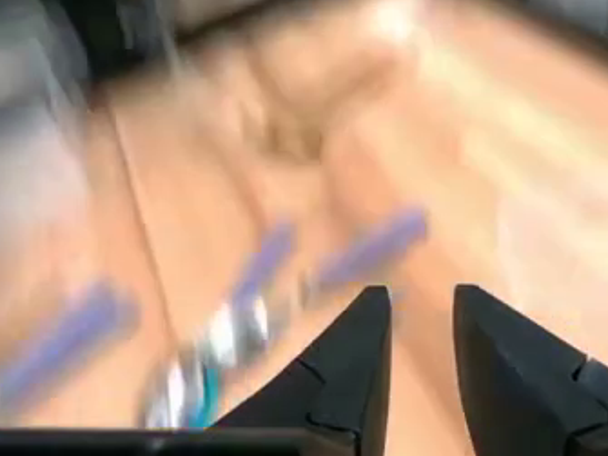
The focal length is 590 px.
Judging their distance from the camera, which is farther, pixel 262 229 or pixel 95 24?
pixel 95 24

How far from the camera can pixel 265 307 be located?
14.35 inches

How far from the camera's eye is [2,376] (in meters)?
0.382

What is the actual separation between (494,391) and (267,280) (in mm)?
305

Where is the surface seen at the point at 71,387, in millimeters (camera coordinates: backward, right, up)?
(-366, -135, -94)

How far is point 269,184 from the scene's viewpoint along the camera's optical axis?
1.483 feet

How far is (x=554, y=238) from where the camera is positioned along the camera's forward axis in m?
0.338

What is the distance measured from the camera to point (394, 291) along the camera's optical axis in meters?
0.346

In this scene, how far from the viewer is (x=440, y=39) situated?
0.536m

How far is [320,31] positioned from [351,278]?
34.2cm

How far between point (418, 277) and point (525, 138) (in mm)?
143

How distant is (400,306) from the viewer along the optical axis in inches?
13.29

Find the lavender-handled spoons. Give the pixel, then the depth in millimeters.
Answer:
[251, 284], 383 millimeters

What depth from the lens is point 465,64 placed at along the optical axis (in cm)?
49.5

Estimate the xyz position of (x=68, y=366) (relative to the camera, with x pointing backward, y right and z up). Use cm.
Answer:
(-37.9, -14.2, -8.4)

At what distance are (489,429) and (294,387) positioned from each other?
3.4 cm

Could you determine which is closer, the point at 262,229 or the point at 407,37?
the point at 262,229

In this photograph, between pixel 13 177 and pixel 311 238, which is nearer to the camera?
pixel 311 238
